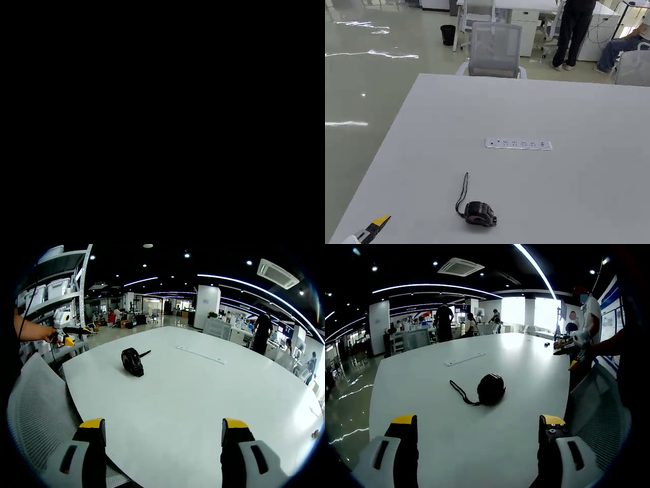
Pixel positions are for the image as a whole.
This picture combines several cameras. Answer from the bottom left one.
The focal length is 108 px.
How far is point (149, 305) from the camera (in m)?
5.16
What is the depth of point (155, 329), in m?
1.01
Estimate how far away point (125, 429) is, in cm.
20.8
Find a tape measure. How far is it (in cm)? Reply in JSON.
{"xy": [132, 361], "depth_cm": 35.7}
